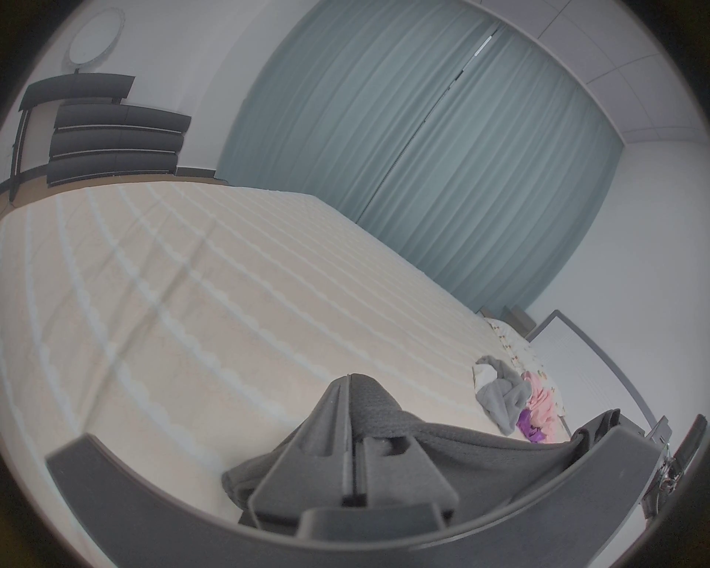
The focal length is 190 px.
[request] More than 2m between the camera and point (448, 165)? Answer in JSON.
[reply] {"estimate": false}
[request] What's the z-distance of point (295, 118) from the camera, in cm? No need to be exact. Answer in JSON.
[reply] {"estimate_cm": 127}
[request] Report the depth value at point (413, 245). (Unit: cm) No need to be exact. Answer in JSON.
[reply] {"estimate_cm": 144}
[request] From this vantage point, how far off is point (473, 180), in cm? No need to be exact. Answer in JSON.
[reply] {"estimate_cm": 115}
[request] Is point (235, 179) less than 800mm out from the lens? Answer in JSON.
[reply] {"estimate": false}
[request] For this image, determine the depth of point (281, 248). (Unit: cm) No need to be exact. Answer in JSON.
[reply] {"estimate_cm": 43}
